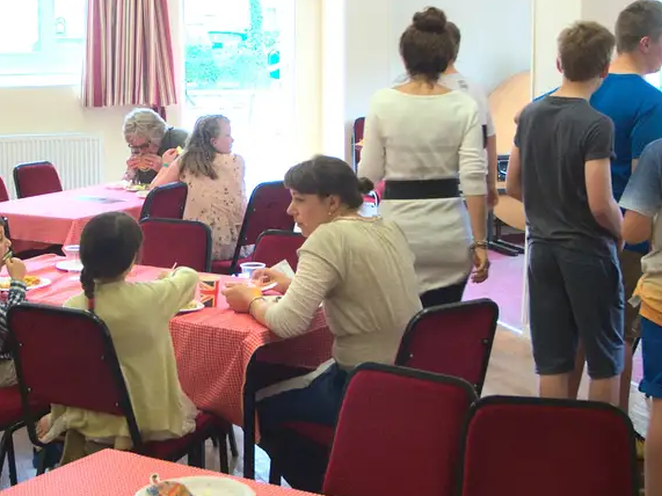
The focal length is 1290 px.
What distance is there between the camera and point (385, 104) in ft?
14.9

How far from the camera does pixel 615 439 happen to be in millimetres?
2702

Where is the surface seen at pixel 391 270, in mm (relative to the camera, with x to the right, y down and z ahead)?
(165, 64, 3729)

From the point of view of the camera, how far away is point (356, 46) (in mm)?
9488

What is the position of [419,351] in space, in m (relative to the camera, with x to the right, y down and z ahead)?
(0.23, 0.28, 3.54)

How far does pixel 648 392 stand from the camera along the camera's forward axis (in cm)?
417

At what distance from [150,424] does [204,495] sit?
1153 millimetres

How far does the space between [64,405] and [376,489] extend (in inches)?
46.9

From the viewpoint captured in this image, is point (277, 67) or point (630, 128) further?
point (277, 67)

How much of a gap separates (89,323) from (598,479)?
1470 millimetres

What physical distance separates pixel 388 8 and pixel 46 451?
6.28 meters

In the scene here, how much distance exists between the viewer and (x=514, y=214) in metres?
9.14

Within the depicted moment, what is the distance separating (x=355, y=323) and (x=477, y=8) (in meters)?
6.71

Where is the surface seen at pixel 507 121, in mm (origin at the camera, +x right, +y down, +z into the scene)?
(1253, -922, 9567)

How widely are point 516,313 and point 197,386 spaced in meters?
3.80

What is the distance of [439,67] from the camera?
4.44 meters

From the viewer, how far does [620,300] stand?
4267 mm

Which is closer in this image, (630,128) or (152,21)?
(630,128)

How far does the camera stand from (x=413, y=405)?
2.91 meters

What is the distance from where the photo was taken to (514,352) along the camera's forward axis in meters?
6.78
